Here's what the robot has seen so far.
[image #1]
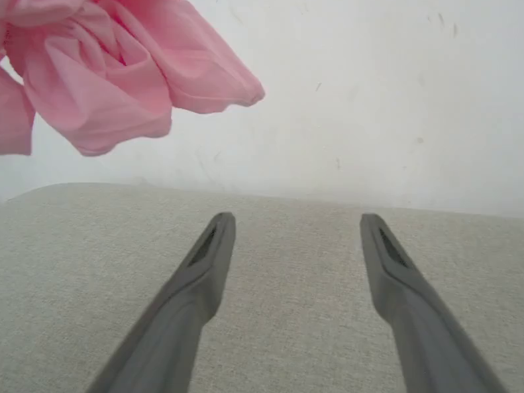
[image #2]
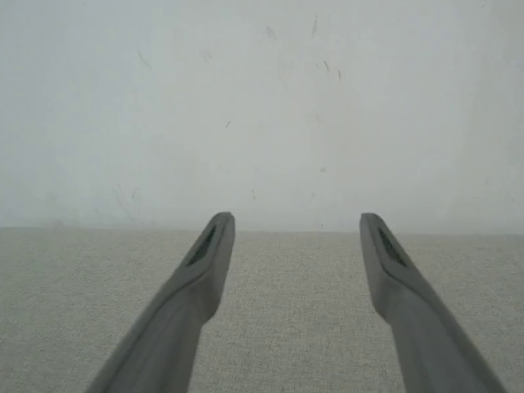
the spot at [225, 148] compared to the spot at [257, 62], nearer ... the spot at [257, 62]
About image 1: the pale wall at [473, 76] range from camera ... 15.3 inches
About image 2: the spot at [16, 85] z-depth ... 22.6 inches
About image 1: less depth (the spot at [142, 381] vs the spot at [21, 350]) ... the spot at [142, 381]
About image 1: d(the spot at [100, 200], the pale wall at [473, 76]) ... 21.4 inches
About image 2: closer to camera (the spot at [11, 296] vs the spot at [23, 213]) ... the spot at [11, 296]
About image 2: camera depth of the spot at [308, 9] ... 16.7 inches
